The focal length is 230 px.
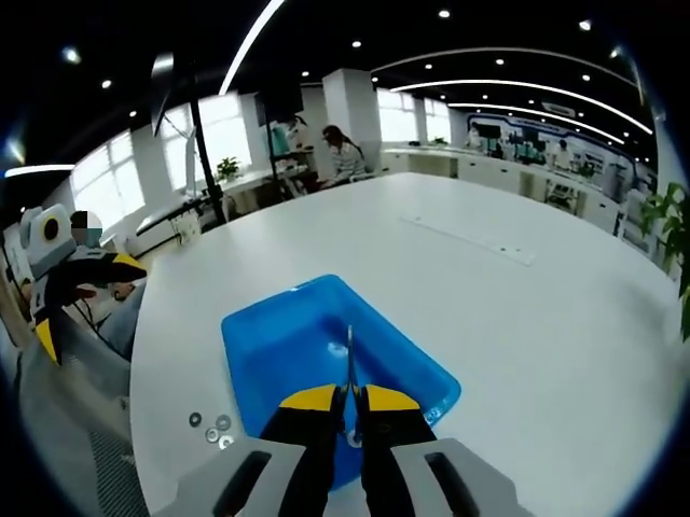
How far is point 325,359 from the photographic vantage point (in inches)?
7.97

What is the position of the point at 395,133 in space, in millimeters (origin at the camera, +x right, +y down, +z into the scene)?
(1163, -3526, 4766)

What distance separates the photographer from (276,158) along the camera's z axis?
1662 mm

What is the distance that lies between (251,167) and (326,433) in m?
4.592

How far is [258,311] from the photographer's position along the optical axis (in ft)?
0.654

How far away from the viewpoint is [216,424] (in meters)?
0.143

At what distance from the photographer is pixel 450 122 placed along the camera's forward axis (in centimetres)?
536.5

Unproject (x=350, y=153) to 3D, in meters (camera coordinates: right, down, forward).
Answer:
(0.025, -1.157, 1.946)

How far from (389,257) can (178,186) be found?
4301 mm

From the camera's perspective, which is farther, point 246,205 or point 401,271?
point 246,205

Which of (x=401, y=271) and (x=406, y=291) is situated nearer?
(x=406, y=291)

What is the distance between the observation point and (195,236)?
1.756 feet

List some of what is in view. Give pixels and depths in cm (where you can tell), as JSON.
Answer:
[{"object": "tweezers", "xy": [349, 361]}, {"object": "blue container", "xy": [264, 345], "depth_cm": 21.2}]

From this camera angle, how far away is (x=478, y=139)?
4016mm

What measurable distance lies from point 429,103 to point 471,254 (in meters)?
7.091

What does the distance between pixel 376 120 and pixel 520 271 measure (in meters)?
4.445

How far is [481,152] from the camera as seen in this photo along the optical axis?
4111 mm

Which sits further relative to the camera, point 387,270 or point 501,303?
point 387,270
